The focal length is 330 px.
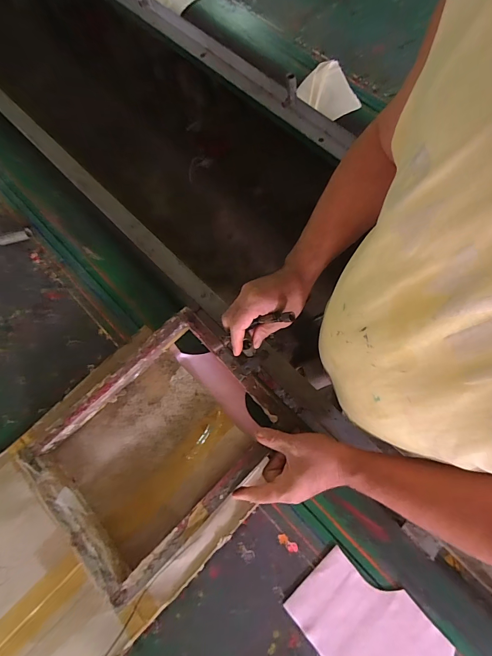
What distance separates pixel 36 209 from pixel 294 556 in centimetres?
81.4

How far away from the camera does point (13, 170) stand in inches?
31.14

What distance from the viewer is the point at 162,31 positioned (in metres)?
0.864

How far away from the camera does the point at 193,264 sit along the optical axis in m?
1.949

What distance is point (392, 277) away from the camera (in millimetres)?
284

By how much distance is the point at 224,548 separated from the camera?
514 mm

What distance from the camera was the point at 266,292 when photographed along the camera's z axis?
46.6 centimetres

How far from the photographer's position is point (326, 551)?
0.484m

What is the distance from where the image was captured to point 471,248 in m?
0.205

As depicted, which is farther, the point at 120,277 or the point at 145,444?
the point at 120,277

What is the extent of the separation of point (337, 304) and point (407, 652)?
471mm

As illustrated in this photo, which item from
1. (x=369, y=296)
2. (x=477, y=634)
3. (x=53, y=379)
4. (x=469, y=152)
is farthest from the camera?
(x=53, y=379)

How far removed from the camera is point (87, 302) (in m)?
0.664

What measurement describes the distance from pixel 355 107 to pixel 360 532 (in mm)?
798

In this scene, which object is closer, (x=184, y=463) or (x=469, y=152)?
(x=469, y=152)

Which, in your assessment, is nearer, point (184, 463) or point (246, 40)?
point (184, 463)

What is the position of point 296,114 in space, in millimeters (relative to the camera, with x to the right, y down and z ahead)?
(119, -461, 665)

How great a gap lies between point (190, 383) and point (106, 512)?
0.218 m

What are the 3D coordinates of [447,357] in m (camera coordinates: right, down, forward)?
(0.171, 0.024, 0.251)

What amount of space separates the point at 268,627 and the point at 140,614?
180 mm

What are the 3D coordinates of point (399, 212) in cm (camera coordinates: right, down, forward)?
(13.7, -10.1, 26.0)

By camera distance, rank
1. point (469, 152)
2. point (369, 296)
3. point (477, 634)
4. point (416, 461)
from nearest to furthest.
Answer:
point (469, 152)
point (369, 296)
point (416, 461)
point (477, 634)

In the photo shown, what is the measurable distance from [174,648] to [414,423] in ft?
1.522
